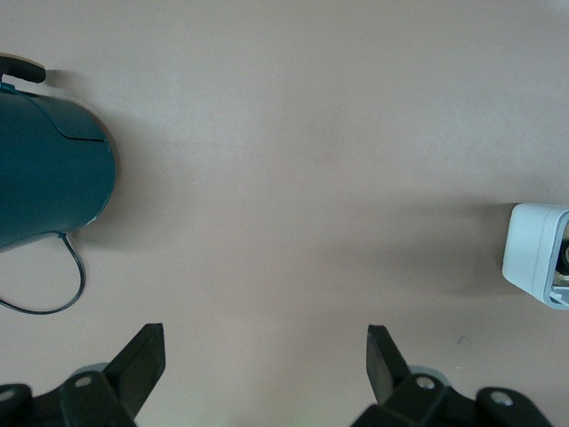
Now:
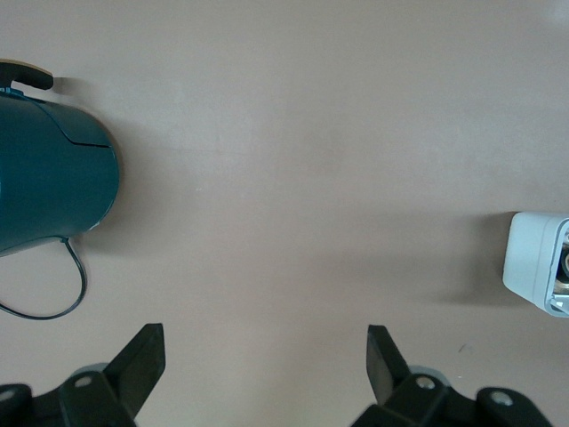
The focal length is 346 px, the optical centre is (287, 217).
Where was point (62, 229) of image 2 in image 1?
[59, 225]
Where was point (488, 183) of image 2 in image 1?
[488, 174]
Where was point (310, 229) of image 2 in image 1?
[309, 222]
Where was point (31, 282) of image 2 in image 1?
[30, 277]
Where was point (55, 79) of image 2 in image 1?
[48, 72]
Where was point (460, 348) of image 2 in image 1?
[459, 339]
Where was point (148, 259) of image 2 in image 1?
[146, 253]
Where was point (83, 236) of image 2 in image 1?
[80, 231]
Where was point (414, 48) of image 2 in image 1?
[414, 36]
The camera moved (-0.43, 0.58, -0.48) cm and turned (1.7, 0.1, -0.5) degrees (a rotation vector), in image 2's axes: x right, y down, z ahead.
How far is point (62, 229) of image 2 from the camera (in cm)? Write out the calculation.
Match in image 1: (59, 225)
Lens distortion: small
With the camera's turn undone = (59, 225) rotated by (-1.7, -0.1, 0.5) degrees = (58, 233)
Shift in x = 58 - 62 = -4 px, too small to triangulate
Depth by eye ~ 50.3 cm
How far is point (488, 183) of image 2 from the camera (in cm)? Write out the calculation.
Match in image 1: (488, 174)
Lens distortion: small
With the camera's turn undone = (488, 174) rotated by (-1.7, -0.1, 0.5) degrees = (487, 186)
Shift in y = 186 - 183 = 3 px, too small to triangulate
Depth by eye ~ 59.7 cm
